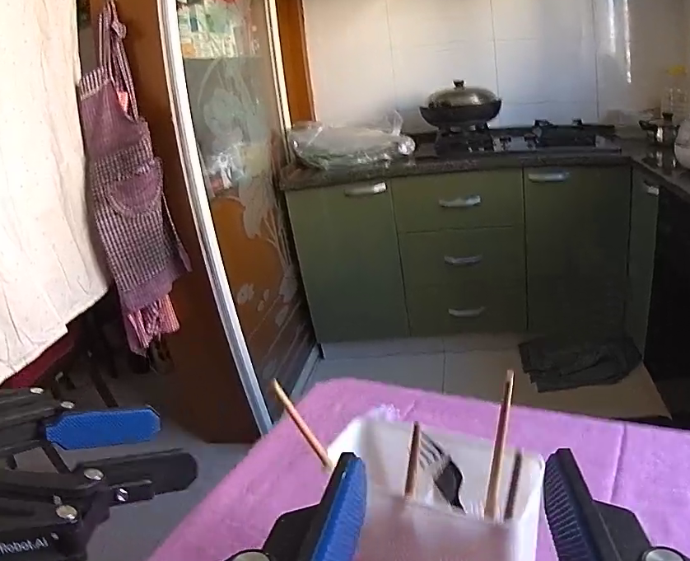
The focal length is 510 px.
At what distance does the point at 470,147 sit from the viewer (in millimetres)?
1836

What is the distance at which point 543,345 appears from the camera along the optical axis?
192.7 cm

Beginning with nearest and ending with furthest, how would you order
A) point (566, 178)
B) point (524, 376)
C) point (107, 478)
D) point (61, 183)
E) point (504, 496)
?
1. point (107, 478)
2. point (504, 496)
3. point (61, 183)
4. point (566, 178)
5. point (524, 376)

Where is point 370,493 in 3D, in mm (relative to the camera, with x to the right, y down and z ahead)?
(13, 135, 303)

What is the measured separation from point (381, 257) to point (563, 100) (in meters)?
1.093

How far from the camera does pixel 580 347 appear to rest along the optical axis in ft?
6.067

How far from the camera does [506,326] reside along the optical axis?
194.2cm

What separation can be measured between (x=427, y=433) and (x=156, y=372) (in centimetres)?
229.2

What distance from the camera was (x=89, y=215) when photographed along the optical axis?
133.3cm

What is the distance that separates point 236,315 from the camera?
149.9 centimetres

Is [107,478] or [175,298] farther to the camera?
[175,298]

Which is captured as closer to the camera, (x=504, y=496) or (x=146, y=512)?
(x=504, y=496)

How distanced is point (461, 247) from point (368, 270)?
36.8 cm

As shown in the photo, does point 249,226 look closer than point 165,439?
Yes

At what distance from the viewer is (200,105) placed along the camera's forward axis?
4.571 feet

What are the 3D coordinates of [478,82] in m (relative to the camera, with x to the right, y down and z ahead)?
(0.551, -0.889, 2.077)

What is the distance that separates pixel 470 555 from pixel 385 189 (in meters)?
1.612

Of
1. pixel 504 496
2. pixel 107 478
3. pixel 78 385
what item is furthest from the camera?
pixel 78 385

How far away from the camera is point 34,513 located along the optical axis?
0.128 m

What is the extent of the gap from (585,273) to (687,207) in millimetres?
684

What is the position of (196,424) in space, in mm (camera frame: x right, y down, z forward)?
(-569, 512, 1784)

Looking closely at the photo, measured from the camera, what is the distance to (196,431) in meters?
1.860

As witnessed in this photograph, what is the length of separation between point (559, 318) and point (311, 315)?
1011mm
